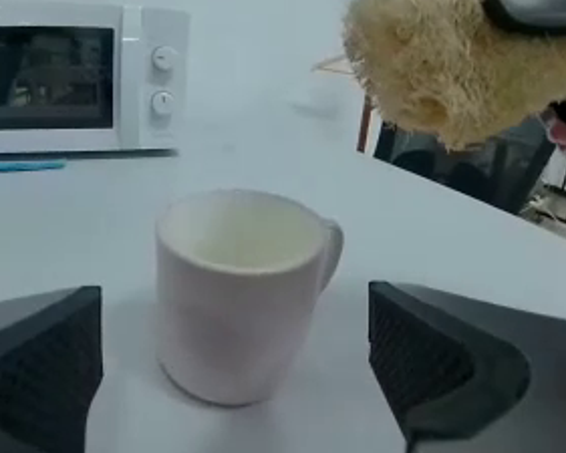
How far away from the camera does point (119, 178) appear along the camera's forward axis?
0.387 meters

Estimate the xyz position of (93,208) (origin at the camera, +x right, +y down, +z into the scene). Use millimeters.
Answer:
(-213, -12, 308)

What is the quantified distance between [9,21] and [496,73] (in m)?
0.550

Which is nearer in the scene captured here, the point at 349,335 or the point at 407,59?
the point at 407,59

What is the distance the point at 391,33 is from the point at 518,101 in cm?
5.1

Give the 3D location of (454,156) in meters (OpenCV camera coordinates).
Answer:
(0.434, -0.156, 0.717)

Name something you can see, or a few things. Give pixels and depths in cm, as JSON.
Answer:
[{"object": "cup", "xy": [236, 296], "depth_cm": 11.4}]

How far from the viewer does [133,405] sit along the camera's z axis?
5.73 inches

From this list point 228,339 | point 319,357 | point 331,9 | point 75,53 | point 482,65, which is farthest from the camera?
point 331,9

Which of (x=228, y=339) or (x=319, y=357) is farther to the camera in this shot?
(x=319, y=357)

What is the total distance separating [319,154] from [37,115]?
1.741 ft

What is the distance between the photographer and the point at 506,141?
61.6 cm

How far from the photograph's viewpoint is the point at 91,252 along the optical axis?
0.244 metres

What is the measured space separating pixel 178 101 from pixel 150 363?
414 mm

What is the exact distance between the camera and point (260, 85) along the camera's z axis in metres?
0.987

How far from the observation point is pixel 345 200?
0.421 metres

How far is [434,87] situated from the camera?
88 mm

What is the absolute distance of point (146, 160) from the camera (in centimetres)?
46.6
